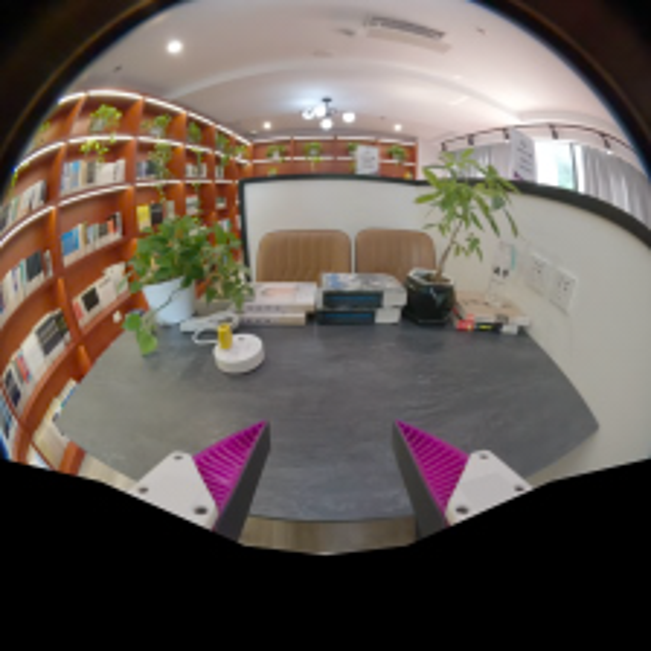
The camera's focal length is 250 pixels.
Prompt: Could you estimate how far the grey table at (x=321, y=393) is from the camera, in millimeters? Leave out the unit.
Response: 413

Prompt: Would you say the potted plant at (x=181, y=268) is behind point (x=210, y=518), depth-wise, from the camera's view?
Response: Yes.

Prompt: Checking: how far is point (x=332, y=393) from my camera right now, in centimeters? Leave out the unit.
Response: 41.3

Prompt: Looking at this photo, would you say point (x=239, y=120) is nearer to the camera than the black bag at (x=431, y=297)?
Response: No.

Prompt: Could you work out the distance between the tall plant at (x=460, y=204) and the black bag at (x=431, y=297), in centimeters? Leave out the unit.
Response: 24.5

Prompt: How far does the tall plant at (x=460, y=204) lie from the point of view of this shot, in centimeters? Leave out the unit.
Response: 49.7

